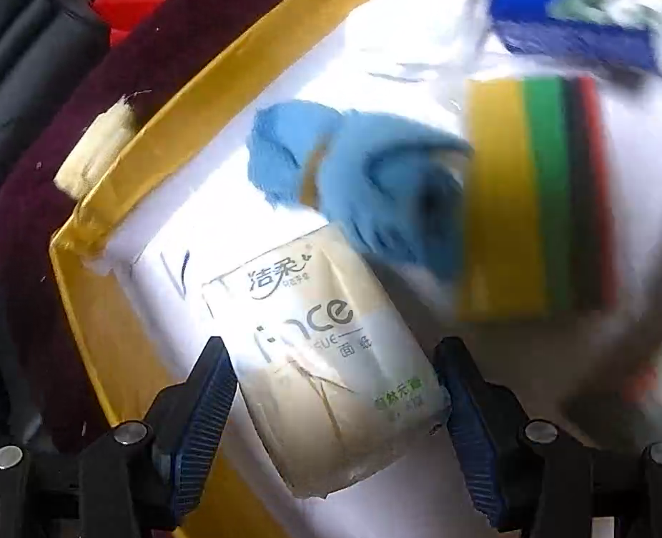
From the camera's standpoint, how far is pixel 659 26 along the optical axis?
8.7 centimetres

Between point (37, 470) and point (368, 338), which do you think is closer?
point (37, 470)

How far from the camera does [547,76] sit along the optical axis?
0.404 feet

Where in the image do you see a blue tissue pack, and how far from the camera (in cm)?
(574,15), 10.6 cm

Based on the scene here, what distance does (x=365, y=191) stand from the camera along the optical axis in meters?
0.12

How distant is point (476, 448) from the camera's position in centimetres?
8.4

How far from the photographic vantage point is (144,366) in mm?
141

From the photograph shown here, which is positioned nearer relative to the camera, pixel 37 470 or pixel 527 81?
pixel 37 470

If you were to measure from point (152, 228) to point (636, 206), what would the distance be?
0.593 ft

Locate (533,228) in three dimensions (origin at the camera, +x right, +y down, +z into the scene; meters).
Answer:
(0.056, -0.011, 0.113)

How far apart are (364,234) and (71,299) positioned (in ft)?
0.33

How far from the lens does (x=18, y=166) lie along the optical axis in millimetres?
232

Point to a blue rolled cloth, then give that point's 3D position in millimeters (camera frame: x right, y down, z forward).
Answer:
(352, 186), at (6, -23, 123)

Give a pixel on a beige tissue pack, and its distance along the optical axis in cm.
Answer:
(331, 358), 11.0 cm

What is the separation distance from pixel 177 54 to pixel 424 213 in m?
0.17

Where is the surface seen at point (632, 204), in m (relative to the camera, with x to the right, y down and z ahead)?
(0.099, -0.019, 0.119)

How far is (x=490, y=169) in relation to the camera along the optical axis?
121mm

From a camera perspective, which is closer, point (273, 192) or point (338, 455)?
point (338, 455)

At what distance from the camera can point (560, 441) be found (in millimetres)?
73

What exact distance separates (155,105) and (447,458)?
19.6 cm
